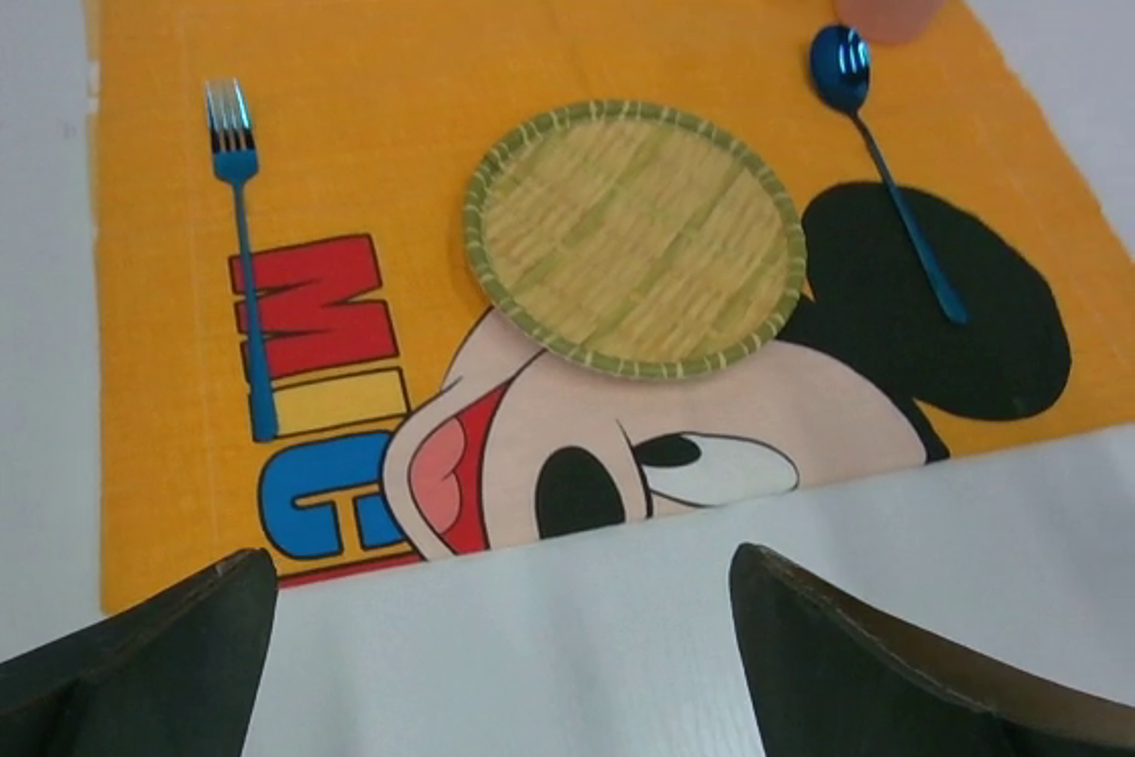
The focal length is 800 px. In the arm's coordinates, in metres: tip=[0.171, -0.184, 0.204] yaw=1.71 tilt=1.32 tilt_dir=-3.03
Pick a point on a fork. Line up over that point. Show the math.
Fork: at (224, 98)
Spot straight below the gripper: (461, 718)
Error right in the image ≈ -0.143 m
Error up in the image ≈ 0.335 m
Image right, in the arm's axes = (cos(yaw), sin(yaw)) = (cos(1.71), sin(1.71)) = (-0.139, 0.990)
Image up, in the arm's axes = (-sin(yaw), cos(yaw)) = (-0.990, -0.139)
Move = error right · image right + error up · image up = -0.143 · (-0.139, 0.990) + 0.335 · (-0.990, -0.139) = (-0.312, -0.188) m
Goal = tip + move = (0.171, -0.184) + (-0.312, -0.188) = (-0.141, -0.372) m
Length of the move = √((-0.312)² + (-0.188)²) = 0.364 m
Lined up before moving (within 0.02 m)? 0.364 ≥ 0.02, so no
